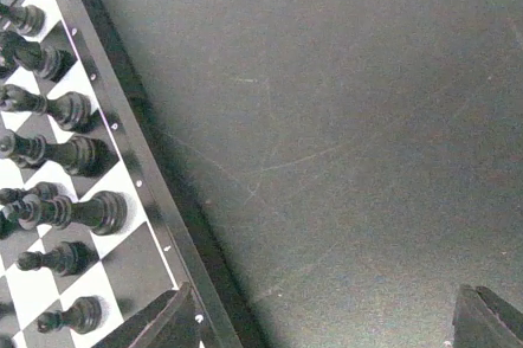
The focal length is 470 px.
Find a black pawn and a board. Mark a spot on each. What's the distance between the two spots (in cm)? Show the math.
Black pawn: at (82, 316), depth ~ 19.4 cm
Board: at (142, 262), depth ~ 19.1 cm
Offset across the image ~ 3.6 cm
Depth offset = 19.4 - 19.1 = 0.3 cm
Distance = sqrt(offset across the image**2 + depth offset**2) = sqrt(3.6**2 + 0.3**2) = 3.6 cm
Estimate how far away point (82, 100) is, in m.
0.216
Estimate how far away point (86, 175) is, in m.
0.213
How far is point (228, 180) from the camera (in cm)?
19.7
